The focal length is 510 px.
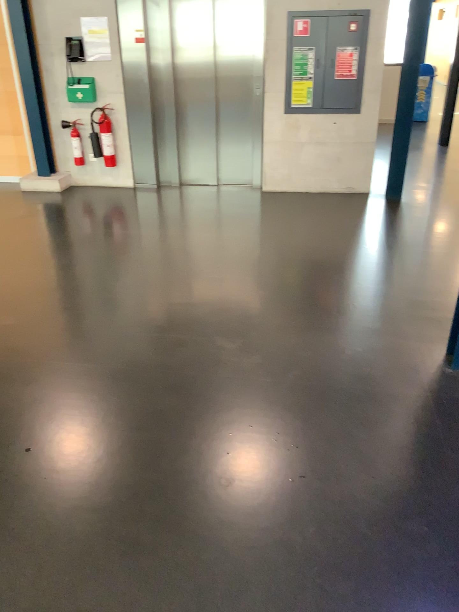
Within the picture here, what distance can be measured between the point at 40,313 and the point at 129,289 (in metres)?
0.62

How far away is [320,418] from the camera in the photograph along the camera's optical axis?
2.33 meters

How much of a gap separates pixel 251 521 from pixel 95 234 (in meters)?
3.39

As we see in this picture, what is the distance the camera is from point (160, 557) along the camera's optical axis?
1711 mm

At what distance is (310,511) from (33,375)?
159cm

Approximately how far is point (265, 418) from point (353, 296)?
1.41 meters

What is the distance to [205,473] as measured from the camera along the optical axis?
6.70 ft

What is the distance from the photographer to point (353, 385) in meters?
2.55

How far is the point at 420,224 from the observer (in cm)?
471

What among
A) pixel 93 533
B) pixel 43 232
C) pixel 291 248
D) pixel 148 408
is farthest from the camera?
pixel 43 232

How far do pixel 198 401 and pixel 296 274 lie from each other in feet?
5.25

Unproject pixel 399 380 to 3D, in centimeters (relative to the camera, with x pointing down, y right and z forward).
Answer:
(41, 86, 258)

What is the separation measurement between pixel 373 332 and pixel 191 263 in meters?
1.59

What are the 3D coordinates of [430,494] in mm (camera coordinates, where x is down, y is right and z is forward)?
(742, 765, 1933)

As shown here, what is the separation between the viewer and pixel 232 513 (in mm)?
1865

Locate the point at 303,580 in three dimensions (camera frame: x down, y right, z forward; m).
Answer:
(0.90, 0.24, 1.63)

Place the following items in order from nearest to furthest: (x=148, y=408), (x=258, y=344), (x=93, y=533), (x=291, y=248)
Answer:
1. (x=93, y=533)
2. (x=148, y=408)
3. (x=258, y=344)
4. (x=291, y=248)

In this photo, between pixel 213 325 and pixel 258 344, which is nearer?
pixel 258 344

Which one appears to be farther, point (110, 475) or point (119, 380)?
point (119, 380)

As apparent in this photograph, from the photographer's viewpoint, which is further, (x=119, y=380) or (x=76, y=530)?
(x=119, y=380)

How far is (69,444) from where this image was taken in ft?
7.19

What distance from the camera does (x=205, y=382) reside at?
2.60m

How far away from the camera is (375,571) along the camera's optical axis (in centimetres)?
165
